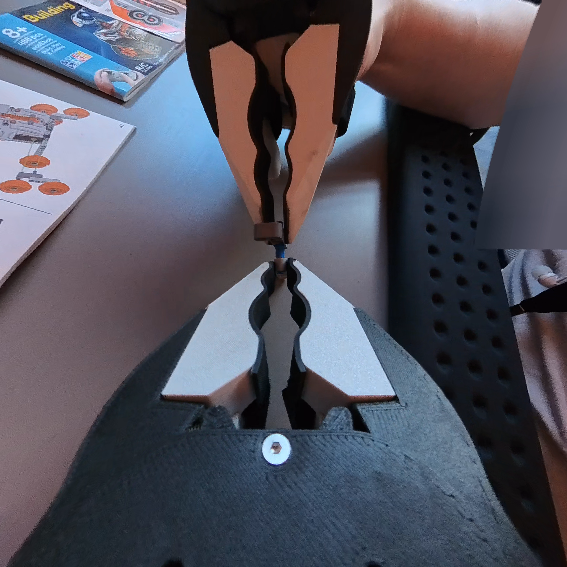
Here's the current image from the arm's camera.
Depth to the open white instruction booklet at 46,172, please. 166 millimeters
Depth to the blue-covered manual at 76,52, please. 208 millimeters
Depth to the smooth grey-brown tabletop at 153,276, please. 157 millimeters
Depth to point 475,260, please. 197 millimeters
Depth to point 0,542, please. 102 millimeters
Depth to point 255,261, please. 177 millimeters
